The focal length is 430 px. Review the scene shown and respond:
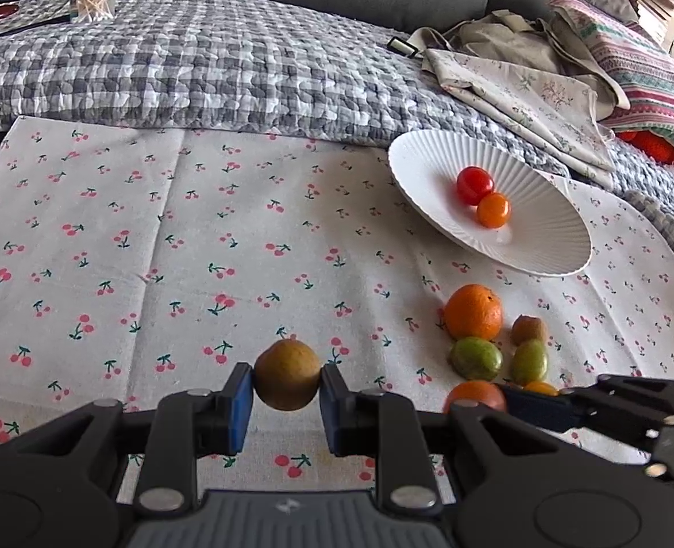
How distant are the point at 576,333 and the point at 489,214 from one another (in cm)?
13.9

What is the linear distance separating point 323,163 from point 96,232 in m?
0.220

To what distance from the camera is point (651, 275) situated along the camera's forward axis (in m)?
0.423

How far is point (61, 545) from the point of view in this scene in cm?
4.1

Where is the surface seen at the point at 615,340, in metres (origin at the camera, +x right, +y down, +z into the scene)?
(0.266, 0.061, 0.341)

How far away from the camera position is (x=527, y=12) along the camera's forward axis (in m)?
0.843

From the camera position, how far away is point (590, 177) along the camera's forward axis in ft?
1.743

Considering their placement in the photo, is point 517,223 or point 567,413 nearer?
point 567,413

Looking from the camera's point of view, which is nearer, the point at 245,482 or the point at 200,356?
the point at 245,482

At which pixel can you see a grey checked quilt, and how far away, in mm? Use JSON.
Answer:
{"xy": [189, 58], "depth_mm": 397}

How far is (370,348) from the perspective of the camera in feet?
0.876

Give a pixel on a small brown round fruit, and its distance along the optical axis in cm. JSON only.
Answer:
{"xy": [287, 374], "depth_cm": 14.2}

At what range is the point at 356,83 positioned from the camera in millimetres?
455

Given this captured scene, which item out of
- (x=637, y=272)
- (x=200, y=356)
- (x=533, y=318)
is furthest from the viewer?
(x=637, y=272)

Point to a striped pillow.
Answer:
[648, 76]

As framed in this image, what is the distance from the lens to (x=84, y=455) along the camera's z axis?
65 mm

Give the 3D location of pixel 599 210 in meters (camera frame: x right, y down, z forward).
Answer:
(0.358, -0.084, 0.496)

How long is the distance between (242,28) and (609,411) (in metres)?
0.577

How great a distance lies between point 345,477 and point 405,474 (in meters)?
0.155

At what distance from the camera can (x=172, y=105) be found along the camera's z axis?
383 mm
